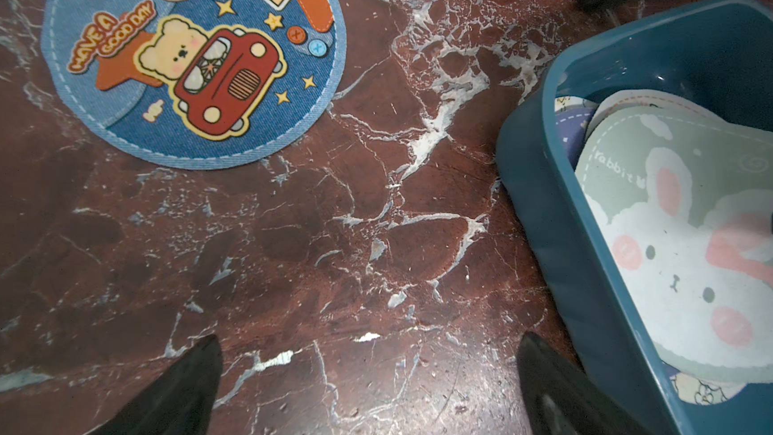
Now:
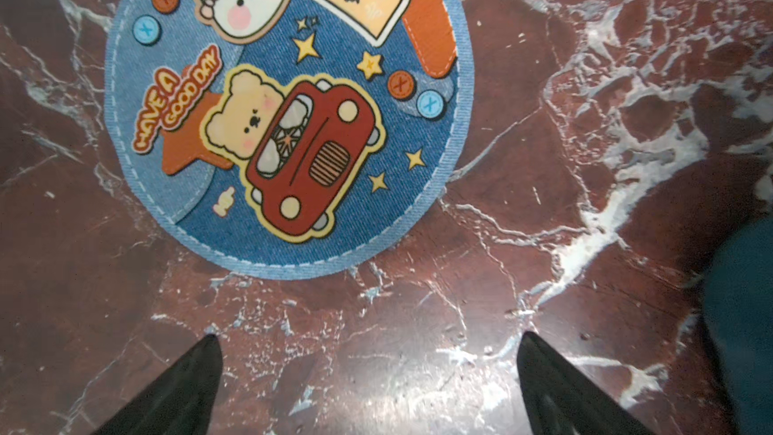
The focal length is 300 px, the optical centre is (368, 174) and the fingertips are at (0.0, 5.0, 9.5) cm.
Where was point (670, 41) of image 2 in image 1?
[460, 23]
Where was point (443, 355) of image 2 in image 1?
[338, 221]
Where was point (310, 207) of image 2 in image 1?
[229, 114]
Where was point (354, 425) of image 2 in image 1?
[269, 285]
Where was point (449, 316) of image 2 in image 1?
[341, 192]
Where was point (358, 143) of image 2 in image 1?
[266, 71]
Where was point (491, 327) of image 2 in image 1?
[372, 197]
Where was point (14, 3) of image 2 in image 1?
out of view
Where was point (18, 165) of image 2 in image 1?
out of view
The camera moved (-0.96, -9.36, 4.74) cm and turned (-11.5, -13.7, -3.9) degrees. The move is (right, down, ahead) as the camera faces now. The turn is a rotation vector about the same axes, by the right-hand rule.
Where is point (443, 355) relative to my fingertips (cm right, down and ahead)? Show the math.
Same point in image 1: (338, 221)
Lens distortion: small
Without the rotation = (338, 221) rotated by (11.5, 13.7, 3.9) degrees = (409, 161)
Shift in y = 161 - 355 = -194 px
Pixels from centre = 161 - 174 = -13 px
Depth = (focal length × move down - pixels from centre × move ahead) / shift = (300 × (-9.36) - (-13) × 4.74) / (-194) = (-2808 - (-61.62)) / (-194) = -2746.38 / (-194) = 14.2 cm
Right of the camera ≈ 3.5 cm
Down from the camera ≈ 8.0 cm
Offset = (right, down, depth) - fingertips = (3.5, 8.0, 14.2) - (0.0, 5.0, 9.5) = (3.5, 3.0, 4.7) cm
Is that point where the fingertips would close? no
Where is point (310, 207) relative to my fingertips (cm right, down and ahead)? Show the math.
Same point in image 1: (229, 114)
Lens distortion: small
Without the rotation = (229, 114) rotated by (11.5, 13.7, 3.9) degrees = (309, 48)
Shift in y = 48 - 207 = -159 px
Pixels from centre = 48 - 174 = -126 px
Depth = (focal length × move down - pixels from centre × move ahead) / shift = (300 × (-9.36) - (-126) × 4.74) / (-159) = (-2808 - (-597.24)) / (-159) = -2210.76 / (-159) = 13.9 cm
Right of the camera = (x - centre x) × depth / focal length = (310 - 368) × 13.9 / 300 = -2.7 cm
Down from the camera = (y - centre y) × depth / focal length = (207 - 174) × 13.9 / 300 = 1.5 cm
Offset = (right, down, depth) - fingertips = (-2.7, 1.5, 13.9) - (0.0, 5.0, 9.5) = (-2.7, -3.5, 4.4) cm
Is that point where the fingertips would close? no
